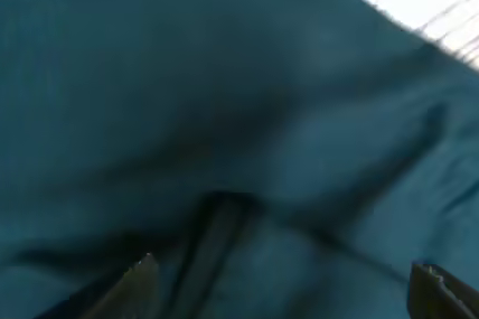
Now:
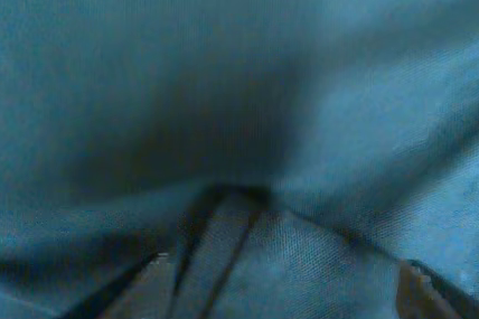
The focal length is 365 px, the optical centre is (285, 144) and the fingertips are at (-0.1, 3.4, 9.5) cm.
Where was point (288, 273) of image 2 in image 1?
[269, 264]
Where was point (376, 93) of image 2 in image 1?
[341, 123]
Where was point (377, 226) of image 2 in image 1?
[344, 228]
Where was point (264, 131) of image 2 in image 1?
[255, 150]
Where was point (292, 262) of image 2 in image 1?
[273, 255]
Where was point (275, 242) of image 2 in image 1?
[259, 239]
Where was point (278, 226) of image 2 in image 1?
[261, 227]
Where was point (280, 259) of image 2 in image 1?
[263, 253]
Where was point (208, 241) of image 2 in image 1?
[206, 238]
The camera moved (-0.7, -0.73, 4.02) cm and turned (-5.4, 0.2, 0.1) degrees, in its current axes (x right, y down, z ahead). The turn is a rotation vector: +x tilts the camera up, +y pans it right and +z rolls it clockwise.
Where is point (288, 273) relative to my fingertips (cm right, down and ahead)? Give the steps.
Match in image 1: (269, 264)
Lens distortion: small
With the camera's turn undone = (269, 264) rotated by (5.4, -0.2, -0.1) degrees = (268, 227)
Shift in y = 227 - 273 = -46 px
Pixels from centre = 227 - 144 = 83 px
Depth = (focal length * move down - pixels from centre * move ahead) / shift = (365 * (-0.73) - 83 * 4.02) / (-46) = (-266.45 - 333.66) / (-46) = -600.11 / (-46) = 13.0 cm
Right of the camera = (x - centre x) * depth / focal length = (288 - 285) * 13.0 / 365 = 0.1 cm
Down from the camera = (y - centre y) * depth / focal length = (273 - 144) * 13.0 / 365 = 4.6 cm
Offset = (right, down, depth) - fingertips = (0.1, 4.6, 13.0) - (-0.1, 3.4, 9.5) = (0.2, 1.2, 3.5) cm
Would closing now pinch that exact spot? no
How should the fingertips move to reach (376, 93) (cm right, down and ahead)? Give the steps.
Match in image 1: (341, 123)
Lens distortion: small
With the camera's turn undone = (341, 123) rotated by (5.4, -0.2, -0.1) degrees = (340, 88)
Shift in x = 340 - 376 = -36 px
Pixels from centre = 340 - 285 = 55 px
Depth = (focal length * move right - pixels from centre * move ahead) / shift = (365 * (-0.7) - 55 * 4.02) / (-36) = (-255.5 - 221.1) / (-36) = -476.6 / (-36) = 13.2 cm
Right of the camera = (x - centre x) * depth / focal length = (376 - 285) * 13.2 / 365 = 3.3 cm
Down from the camera = (y - centre y) * depth / focal length = (93 - 144) * 13.2 / 365 = -1.8 cm
Offset = (right, down, depth) - fingertips = (3.3, -1.8, 13.2) - (-0.1, 3.4, 9.5) = (3.4, -5.2, 3.7) cm
Would closing now pinch that exact spot? no
